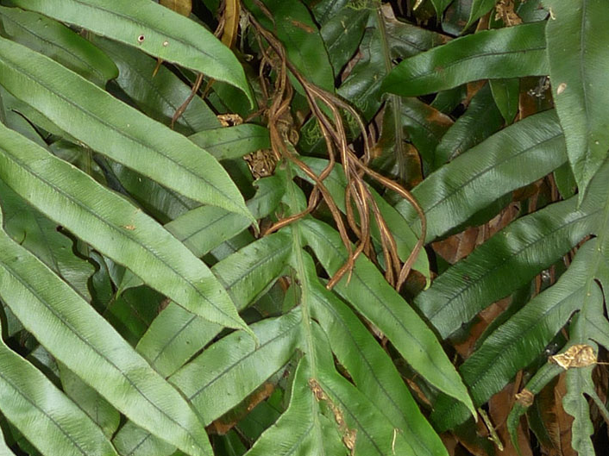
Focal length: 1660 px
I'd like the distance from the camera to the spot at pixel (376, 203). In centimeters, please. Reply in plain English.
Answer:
The range from the camera to the spot at pixel (376, 203) is 55.7 centimeters.
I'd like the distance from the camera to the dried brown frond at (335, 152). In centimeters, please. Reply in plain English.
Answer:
The range from the camera to the dried brown frond at (335, 152) is 59.9 centimeters.
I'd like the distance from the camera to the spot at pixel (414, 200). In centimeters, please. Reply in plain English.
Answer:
The range from the camera to the spot at pixel (414, 200) is 55.9 centimeters.
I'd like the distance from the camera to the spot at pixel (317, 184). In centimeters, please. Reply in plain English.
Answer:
The range from the camera to the spot at pixel (317, 184) is 55.3 centimeters.
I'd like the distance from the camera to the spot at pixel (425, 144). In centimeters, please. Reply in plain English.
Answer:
The range from the camera to the spot at pixel (425, 144) is 61.9 centimeters.
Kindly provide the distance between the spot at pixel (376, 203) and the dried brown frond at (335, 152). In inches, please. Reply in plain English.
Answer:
In the real scene, the spot at pixel (376, 203) and the dried brown frond at (335, 152) are separated by 1.8 inches, point to point.
